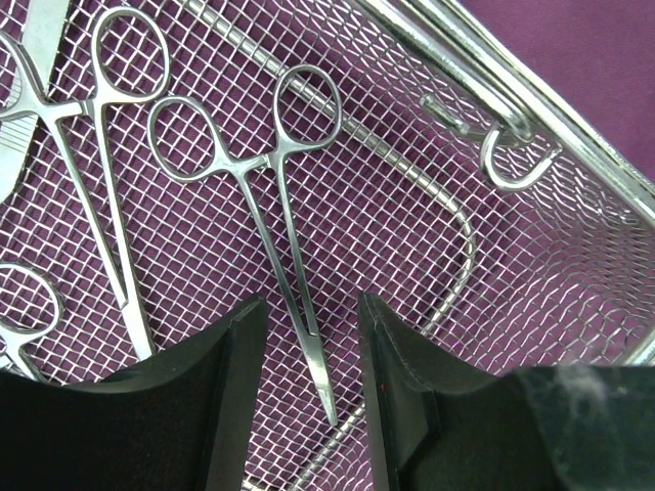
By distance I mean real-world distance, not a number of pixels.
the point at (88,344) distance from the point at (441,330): 144 millimeters
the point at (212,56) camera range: 133 millimeters
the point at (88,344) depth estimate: 157 millimeters
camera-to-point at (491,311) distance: 163 millimeters
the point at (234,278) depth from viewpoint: 155 millimeters
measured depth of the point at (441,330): 170 millimeters
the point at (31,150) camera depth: 138 millimeters
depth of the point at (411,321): 167 millimeters
